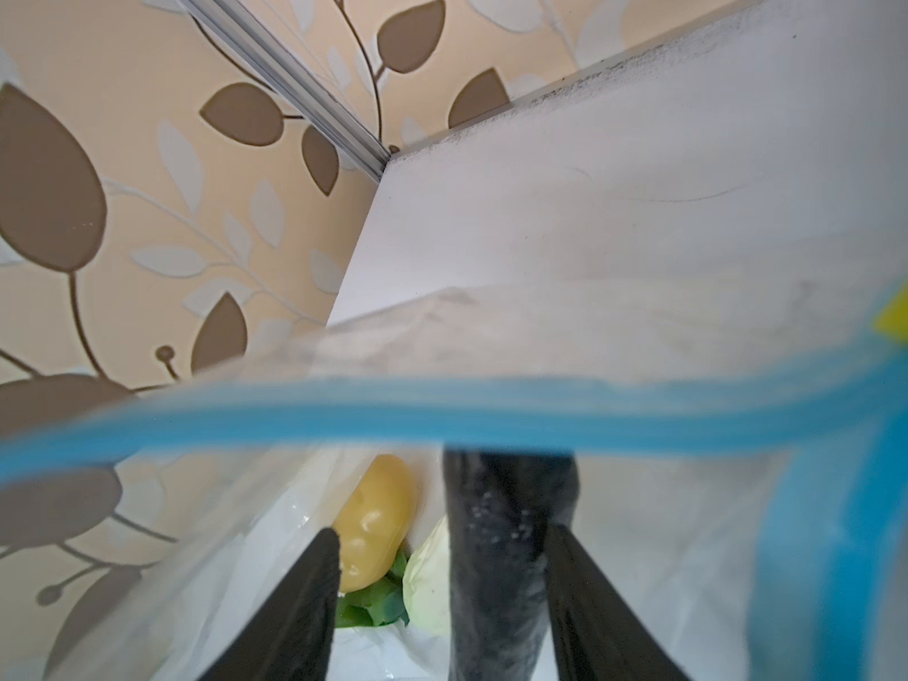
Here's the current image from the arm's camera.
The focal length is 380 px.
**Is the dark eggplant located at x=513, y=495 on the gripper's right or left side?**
Right.

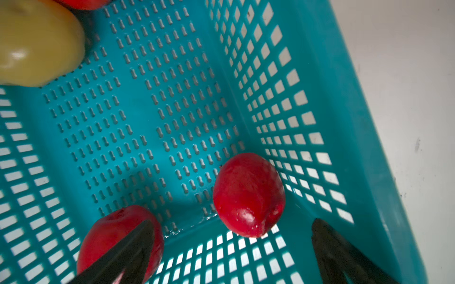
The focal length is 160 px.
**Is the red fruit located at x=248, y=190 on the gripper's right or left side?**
Right.

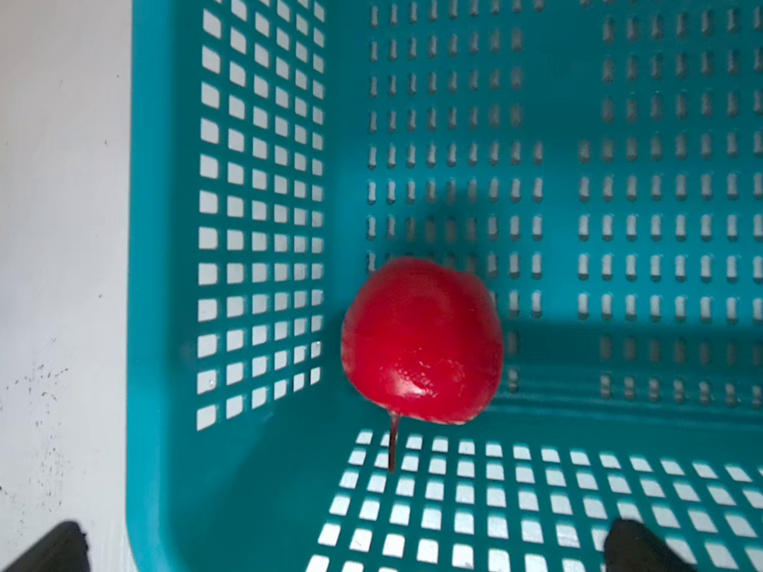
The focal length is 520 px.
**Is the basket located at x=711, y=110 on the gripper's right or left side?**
Right.

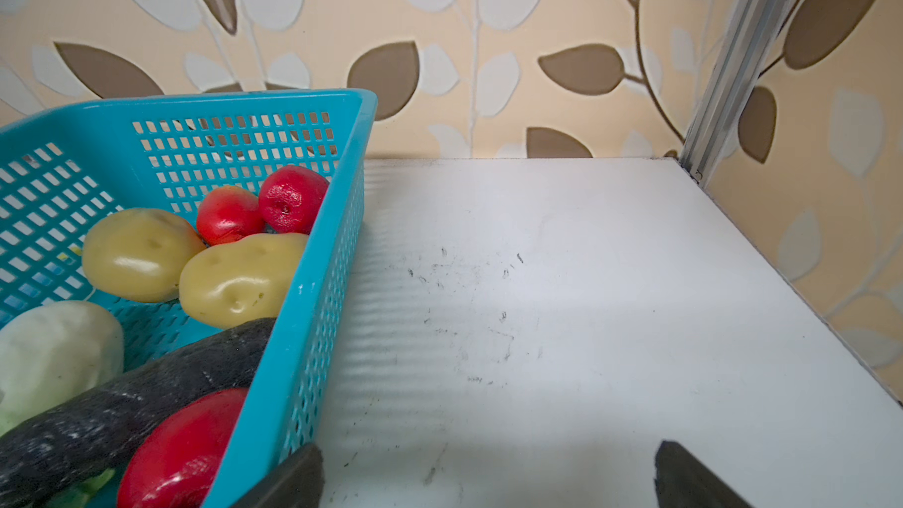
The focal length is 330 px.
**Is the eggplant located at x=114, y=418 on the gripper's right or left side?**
Left.

